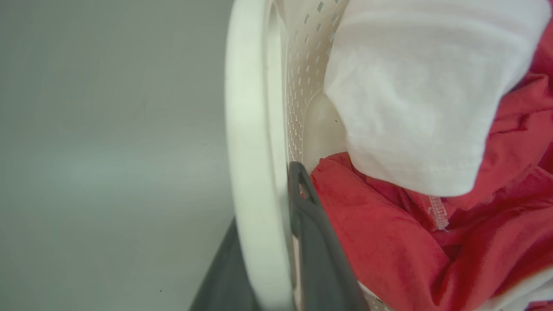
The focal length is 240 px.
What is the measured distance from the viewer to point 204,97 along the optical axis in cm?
39.7

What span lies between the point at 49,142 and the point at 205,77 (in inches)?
10.98

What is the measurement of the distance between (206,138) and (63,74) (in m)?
0.269

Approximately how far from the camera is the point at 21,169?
0.374 m

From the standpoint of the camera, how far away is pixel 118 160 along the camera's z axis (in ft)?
1.249

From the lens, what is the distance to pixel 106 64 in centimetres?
39.4

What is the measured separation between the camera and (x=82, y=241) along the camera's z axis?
36.7 cm

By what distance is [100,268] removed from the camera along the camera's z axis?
0.365m

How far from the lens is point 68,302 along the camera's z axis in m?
0.356

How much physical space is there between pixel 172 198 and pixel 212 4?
0.340m

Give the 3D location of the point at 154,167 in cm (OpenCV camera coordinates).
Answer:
(-19.8, 1.9, 38.3)

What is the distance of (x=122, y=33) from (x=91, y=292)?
431 mm

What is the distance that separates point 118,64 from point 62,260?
1.098 feet

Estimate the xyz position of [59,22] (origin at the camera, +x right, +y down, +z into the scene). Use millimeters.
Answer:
(-378, -234, 398)

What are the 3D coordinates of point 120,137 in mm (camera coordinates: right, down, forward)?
(-255, -29, 384)

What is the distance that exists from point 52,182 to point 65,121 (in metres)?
0.103

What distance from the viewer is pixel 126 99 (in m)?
0.390

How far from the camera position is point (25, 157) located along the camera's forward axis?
375mm
